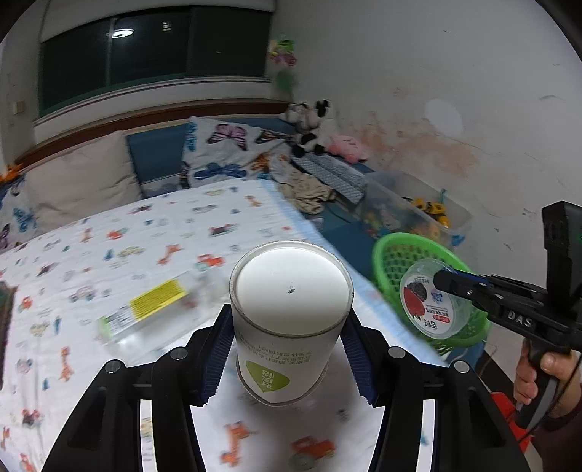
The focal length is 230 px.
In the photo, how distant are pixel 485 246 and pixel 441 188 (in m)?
0.324

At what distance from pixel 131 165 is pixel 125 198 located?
0.599 ft

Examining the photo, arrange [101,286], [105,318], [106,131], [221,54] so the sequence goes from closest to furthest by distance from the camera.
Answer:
[105,318]
[101,286]
[106,131]
[221,54]

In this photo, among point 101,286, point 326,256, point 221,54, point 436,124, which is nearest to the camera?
point 326,256

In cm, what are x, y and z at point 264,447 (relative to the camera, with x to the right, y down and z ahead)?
(-2.3, 19.3, 14.8)

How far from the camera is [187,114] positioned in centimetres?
122.6

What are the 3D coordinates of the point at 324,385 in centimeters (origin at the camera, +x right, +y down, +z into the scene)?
(3.7, 15.6, 21.0)

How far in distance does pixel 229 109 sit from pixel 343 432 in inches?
64.99

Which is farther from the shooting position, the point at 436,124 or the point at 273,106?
the point at 273,106

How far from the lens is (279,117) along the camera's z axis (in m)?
1.340

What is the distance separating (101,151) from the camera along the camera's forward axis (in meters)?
0.750

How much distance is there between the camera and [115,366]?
0.057 meters

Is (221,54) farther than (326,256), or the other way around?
(221,54)

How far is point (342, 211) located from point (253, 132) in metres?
0.629

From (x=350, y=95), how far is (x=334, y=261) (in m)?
1.377

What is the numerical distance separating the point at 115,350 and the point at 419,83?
130.7 centimetres

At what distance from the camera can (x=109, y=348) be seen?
19.4cm

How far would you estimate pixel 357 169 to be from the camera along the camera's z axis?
1123 millimetres

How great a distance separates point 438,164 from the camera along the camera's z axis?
34.07 inches

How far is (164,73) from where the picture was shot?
134.4 centimetres

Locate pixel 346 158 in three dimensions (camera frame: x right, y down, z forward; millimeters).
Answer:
(297, -416, 1190)

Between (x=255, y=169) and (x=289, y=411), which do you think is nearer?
(x=289, y=411)

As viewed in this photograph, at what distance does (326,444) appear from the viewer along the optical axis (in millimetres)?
155
